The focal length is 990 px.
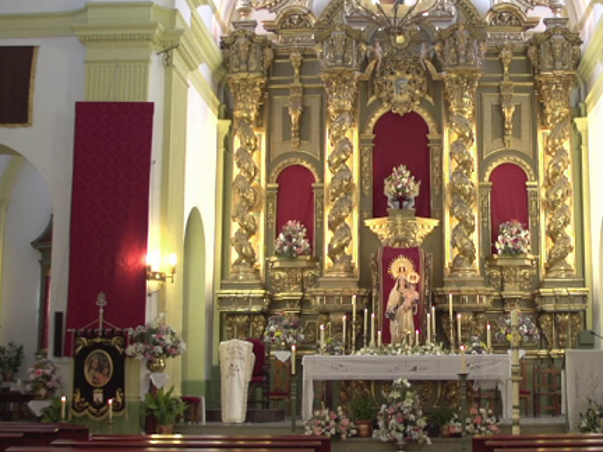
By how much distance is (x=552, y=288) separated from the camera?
1865 cm

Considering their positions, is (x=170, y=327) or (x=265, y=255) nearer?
(x=170, y=327)

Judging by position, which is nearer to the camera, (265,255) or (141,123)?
(141,123)

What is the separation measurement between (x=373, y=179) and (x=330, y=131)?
129 cm

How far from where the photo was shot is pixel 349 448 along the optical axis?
1339cm

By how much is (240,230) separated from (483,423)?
7.59 metres

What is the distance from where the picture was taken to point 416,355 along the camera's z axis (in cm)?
1464

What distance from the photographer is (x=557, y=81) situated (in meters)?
19.1

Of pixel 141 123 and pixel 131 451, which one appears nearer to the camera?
pixel 131 451

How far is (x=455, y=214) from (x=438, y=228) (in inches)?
21.0

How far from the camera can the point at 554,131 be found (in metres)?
19.2

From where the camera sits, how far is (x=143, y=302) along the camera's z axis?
47.6 feet

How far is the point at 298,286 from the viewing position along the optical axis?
762 inches

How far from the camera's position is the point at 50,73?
51.6 ft

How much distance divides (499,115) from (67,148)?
8.74 m

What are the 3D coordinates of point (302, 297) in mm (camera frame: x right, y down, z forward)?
(19, 1382, 19171)

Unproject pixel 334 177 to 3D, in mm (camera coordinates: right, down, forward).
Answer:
(645, -939, 19447)

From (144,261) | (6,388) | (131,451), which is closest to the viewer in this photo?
(131,451)

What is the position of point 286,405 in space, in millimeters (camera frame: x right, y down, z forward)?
(-259, 3232, 17975)

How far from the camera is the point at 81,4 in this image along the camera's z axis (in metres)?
15.8

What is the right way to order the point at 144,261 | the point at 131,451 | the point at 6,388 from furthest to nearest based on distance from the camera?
the point at 6,388 > the point at 144,261 > the point at 131,451

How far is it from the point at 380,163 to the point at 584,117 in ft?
13.5

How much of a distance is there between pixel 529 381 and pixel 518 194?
12.5 feet
